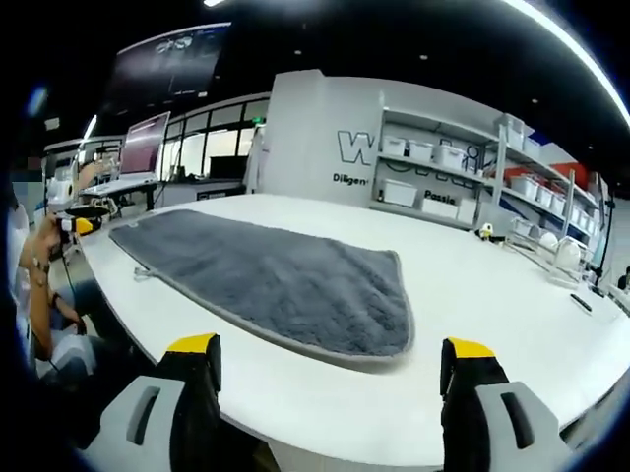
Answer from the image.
**Please identify which of the shelving rack near (464,182) and the point at (470,233) is nearest the camera.**
the point at (470,233)

**Would you say the table near (472,295) or the point at (222,184) is farther from the camera?**
the point at (222,184)

**I need to know which of the towel near (276,280) and the point at (279,338) is farther from the camera.**
the towel near (276,280)

**Report the depth value at the point at (168,145). (in metres)**
about 3.91 m

**Would you say the point at (317,226) lies more than 0.4 m from where the camera is? True or false?**
true

